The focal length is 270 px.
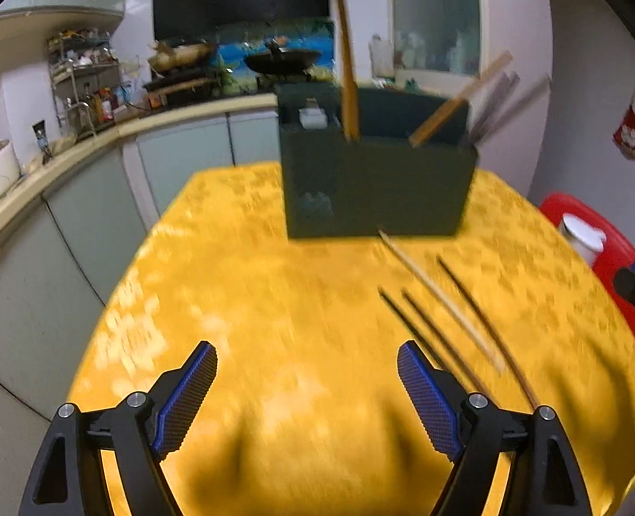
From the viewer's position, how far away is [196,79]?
2.589 feet

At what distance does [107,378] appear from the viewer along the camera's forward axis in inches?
6.24

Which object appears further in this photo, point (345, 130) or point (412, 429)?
point (345, 130)

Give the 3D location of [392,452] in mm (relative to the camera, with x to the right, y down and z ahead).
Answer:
(48, 119, 131)

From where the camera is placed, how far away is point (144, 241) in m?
0.994

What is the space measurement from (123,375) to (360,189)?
275 mm

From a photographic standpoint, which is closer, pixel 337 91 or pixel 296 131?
pixel 337 91

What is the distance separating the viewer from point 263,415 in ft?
0.499

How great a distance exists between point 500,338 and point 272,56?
1.046m

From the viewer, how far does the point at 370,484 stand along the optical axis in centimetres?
11.6

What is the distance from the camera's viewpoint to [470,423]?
0.063 metres

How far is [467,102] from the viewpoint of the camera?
0.233 meters

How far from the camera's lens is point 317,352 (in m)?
0.192

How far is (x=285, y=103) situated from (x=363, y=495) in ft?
0.952

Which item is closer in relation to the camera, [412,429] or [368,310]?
[412,429]

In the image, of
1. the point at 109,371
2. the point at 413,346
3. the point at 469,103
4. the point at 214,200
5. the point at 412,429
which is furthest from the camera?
the point at 214,200

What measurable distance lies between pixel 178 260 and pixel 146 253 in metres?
0.056

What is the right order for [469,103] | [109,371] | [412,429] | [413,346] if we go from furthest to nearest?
[469,103] → [109,371] → [412,429] → [413,346]

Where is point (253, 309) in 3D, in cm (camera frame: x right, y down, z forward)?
(-5.4, 4.4, 22.5)

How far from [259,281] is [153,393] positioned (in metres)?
0.182

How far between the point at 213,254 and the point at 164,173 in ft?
2.673

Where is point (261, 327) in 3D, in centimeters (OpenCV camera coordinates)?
(-4.5, 5.5, 21.0)

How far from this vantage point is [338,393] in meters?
0.166
